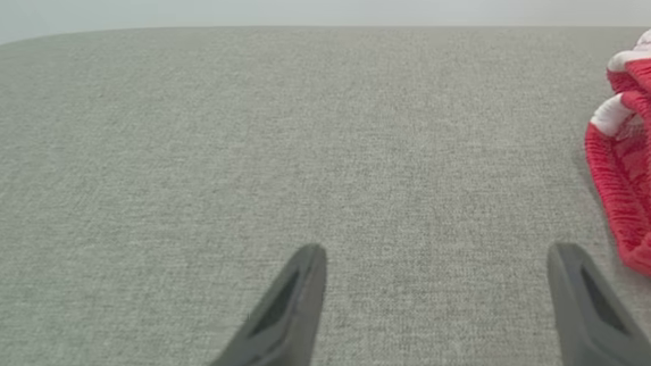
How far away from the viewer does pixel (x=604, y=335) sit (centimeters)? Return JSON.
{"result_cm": 7.5}
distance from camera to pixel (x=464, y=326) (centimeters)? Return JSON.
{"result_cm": 16.6}
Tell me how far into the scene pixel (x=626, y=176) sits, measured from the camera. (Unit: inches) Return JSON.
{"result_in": 7.7}
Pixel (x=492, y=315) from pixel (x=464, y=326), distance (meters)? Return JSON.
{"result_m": 0.010}
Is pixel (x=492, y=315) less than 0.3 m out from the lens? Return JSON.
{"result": true}
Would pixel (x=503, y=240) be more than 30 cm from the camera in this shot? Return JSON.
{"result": false}
